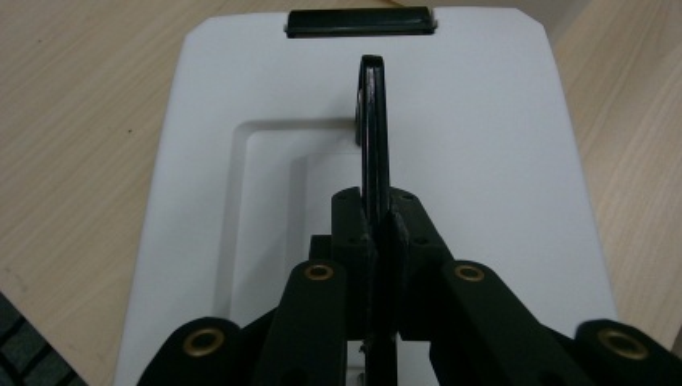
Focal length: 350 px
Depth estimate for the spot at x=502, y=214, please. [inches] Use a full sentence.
The estimated depth of the spot at x=502, y=214 from the camera is 5 inches.
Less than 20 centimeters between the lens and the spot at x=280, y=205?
yes
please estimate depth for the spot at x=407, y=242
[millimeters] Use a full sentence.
The distance between the lens and the spot at x=407, y=242 is 77 millimeters.
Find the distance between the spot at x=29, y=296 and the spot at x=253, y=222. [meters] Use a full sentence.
The real-world distance between the spot at x=29, y=296 and the spot at x=253, y=222 is approximately 0.16 meters.
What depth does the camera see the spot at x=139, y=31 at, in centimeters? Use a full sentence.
The distance between the lens and the spot at x=139, y=31 is 26 centimeters.
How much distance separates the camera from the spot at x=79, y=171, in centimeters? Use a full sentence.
The spot at x=79, y=171 is at a depth of 22 centimeters.
